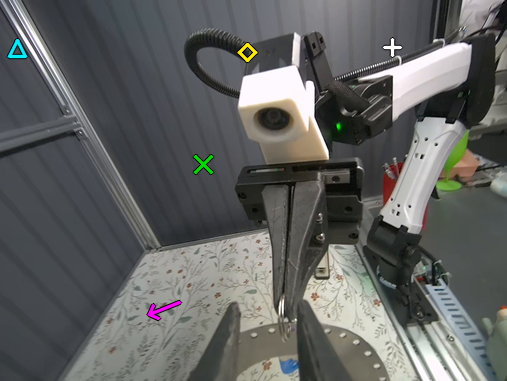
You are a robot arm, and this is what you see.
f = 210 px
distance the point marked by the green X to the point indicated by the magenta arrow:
42 cm
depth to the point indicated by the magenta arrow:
57 cm
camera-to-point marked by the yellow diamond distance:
13 cm
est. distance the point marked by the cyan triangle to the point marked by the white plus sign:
93 cm
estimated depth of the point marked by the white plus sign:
53 cm
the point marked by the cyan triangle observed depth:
56 cm
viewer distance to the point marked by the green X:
71 cm
